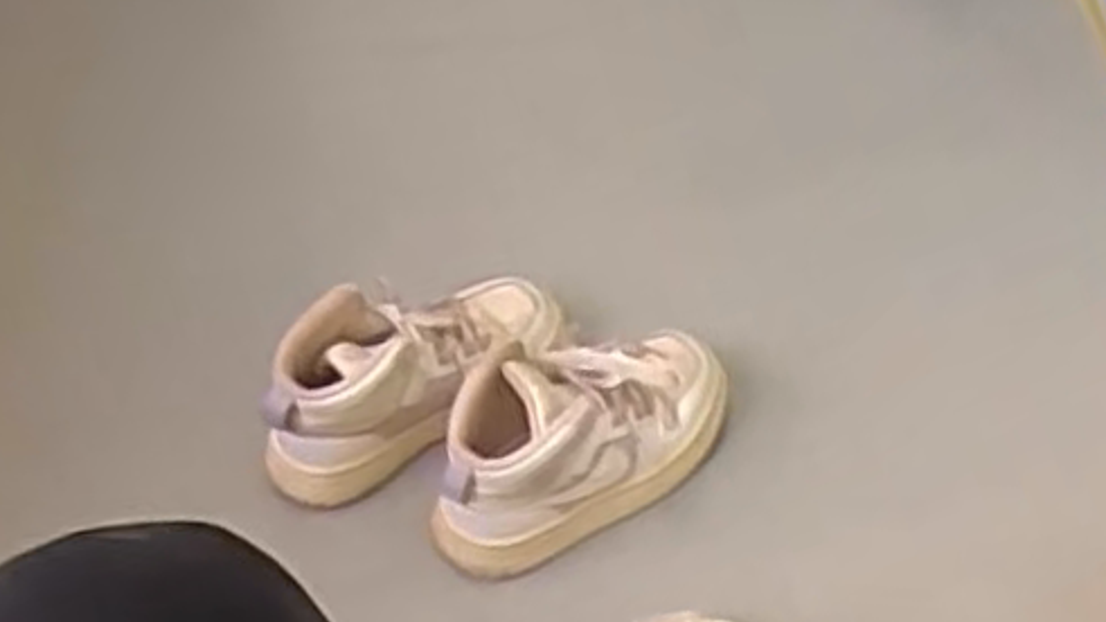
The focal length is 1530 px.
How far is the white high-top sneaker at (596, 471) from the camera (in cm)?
88.2
